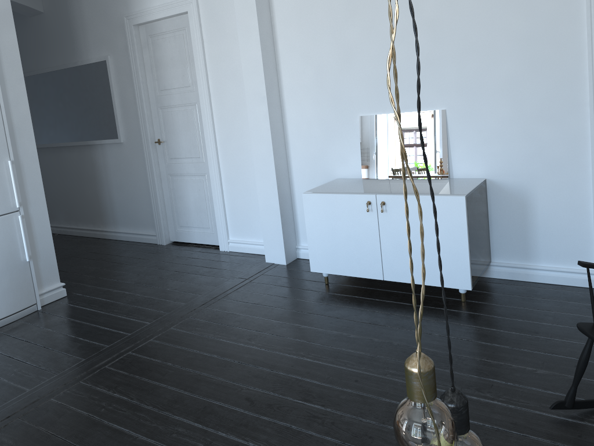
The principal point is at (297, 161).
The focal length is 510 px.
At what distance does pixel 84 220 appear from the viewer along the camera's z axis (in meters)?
6.36

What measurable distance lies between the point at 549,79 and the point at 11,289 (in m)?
4.11

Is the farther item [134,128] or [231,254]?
[134,128]

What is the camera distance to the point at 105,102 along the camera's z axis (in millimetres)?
5721

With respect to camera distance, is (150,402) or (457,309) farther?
(457,309)

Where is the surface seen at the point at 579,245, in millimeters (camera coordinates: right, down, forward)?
(1861, 553, 3368)

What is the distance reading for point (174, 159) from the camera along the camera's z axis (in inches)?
212

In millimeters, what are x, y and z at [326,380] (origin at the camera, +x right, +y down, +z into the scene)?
(154, 1122, 2625)

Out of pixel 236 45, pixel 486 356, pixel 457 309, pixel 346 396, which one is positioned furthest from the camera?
pixel 236 45

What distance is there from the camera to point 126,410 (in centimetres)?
256

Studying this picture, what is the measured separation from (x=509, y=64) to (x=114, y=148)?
4265mm

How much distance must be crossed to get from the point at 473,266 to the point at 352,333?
5.87 metres

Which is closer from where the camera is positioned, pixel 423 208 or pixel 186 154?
pixel 423 208

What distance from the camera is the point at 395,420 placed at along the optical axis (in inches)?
24.2

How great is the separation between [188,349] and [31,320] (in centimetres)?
154

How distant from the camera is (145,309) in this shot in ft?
12.6

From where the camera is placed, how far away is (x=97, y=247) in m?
5.82

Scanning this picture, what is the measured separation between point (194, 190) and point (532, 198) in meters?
3.24

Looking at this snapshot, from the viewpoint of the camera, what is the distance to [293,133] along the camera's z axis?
444 cm

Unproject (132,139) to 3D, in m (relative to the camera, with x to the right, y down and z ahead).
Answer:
(-1.81, -0.25, 5.61)

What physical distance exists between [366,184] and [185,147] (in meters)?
2.84

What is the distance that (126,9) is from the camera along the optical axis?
209 inches

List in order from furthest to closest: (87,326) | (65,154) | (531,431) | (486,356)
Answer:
1. (65,154)
2. (87,326)
3. (486,356)
4. (531,431)
